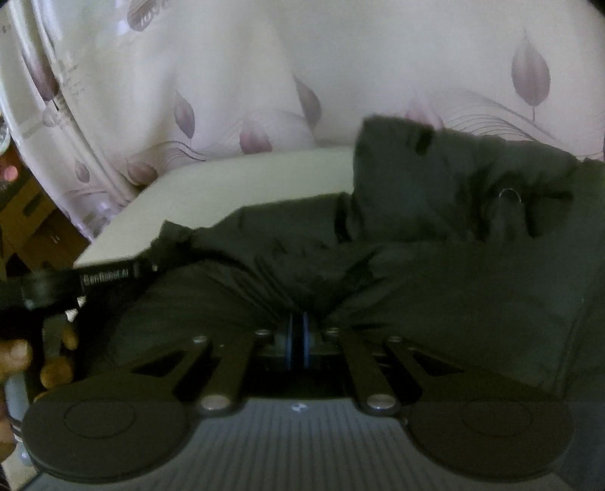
- Note to self: check how much farther pixel (134, 233) is from the camera than pixel (204, 68). Use inches. Format: JSON
- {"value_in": 3.3}
- Who's closer to the camera, pixel (127, 150) or pixel (115, 415)? Format: JSON
- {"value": "pixel (115, 415)"}
- Can you tell if pixel (167, 94) is more than 6 in away from the camera? Format: JSON
- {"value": true}
- What's the camera depth reading for pixel (107, 101)? Use inches. Format: JSON
- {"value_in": 12.4}
- Please tell me the depth of pixel (140, 178) as seen from the camera. Use inches. Format: JSON
- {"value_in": 17.5}
